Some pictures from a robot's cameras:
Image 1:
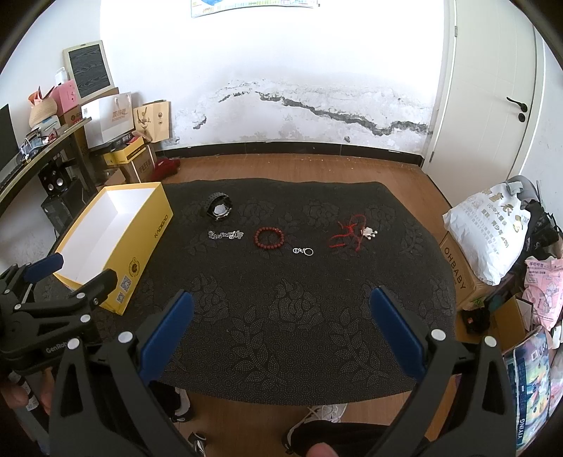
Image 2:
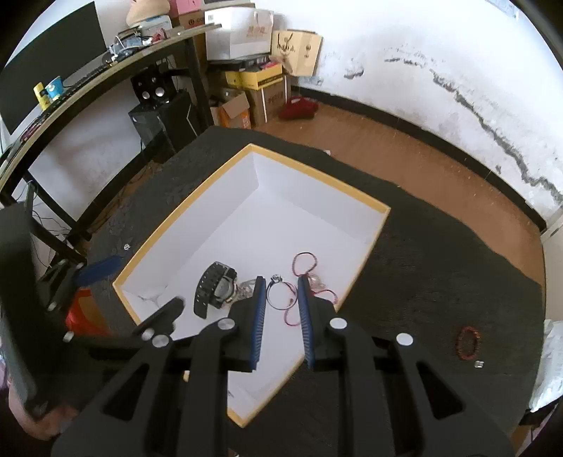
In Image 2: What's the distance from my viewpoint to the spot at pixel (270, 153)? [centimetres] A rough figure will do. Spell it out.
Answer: Thirty-two centimetres.
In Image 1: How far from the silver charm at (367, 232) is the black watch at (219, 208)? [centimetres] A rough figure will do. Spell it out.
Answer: Thirty-six centimetres.
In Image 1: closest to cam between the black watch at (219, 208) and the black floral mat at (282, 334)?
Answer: The black floral mat.
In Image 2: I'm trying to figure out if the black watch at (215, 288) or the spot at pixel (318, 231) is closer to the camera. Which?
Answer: The black watch at (215, 288).
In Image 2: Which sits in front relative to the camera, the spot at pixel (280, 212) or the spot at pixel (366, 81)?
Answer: The spot at pixel (280, 212).
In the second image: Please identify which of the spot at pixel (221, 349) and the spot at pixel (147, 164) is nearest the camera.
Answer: The spot at pixel (221, 349).
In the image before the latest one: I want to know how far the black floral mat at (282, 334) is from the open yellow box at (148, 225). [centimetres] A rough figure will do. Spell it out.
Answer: Thirty-six centimetres.
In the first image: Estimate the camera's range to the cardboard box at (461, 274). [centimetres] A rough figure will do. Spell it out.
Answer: Sixty-eight centimetres.
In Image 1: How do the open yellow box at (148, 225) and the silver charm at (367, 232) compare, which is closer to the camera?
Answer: The open yellow box.
